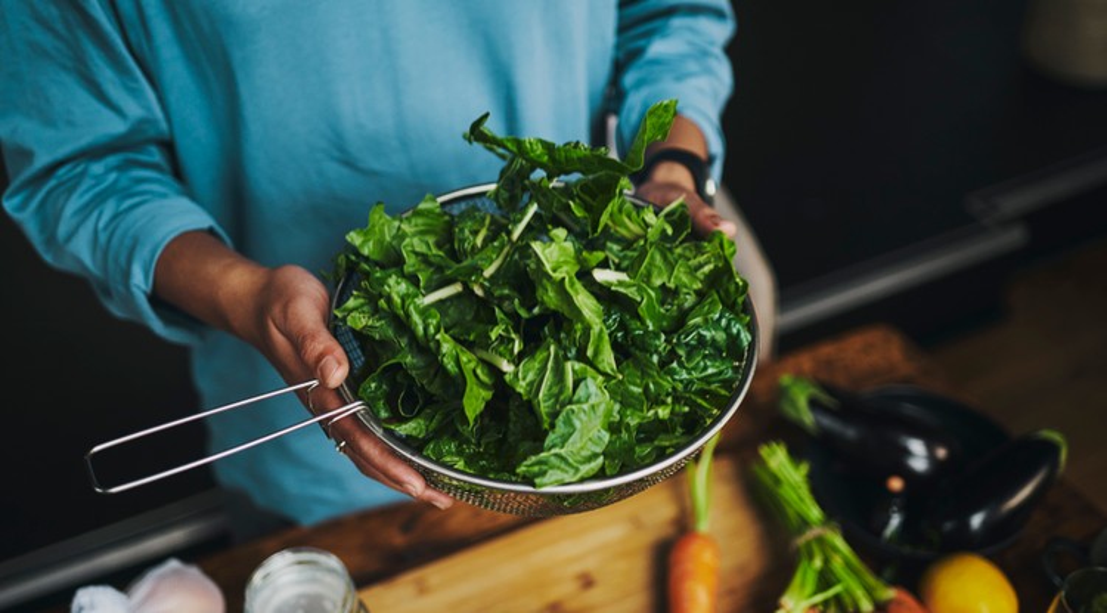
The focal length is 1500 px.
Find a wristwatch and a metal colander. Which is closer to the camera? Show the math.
Wristwatch: at (687, 163), depth ≈ 108.9 cm
Metal colander: at (445, 473), depth ≈ 86.2 cm
Compare the depths: 86.2 < 108.9
Closer: metal colander
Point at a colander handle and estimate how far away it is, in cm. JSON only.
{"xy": [223, 454], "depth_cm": 80.6}
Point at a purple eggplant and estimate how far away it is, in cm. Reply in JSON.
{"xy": [868, 433], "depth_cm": 117.5}
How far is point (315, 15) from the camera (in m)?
1.009
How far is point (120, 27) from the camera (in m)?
1.002
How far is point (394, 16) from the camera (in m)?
1.020
